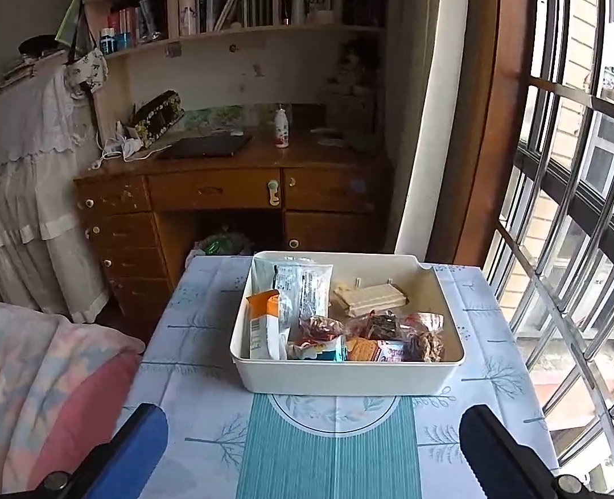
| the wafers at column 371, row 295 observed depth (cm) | 56.9 |
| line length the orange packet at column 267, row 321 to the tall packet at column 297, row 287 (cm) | 9.0 |
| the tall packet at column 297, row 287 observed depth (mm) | 546 |
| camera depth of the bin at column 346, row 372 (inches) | 16.5 |
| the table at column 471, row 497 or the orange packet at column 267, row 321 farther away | orange packet |
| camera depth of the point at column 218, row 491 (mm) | 337 |
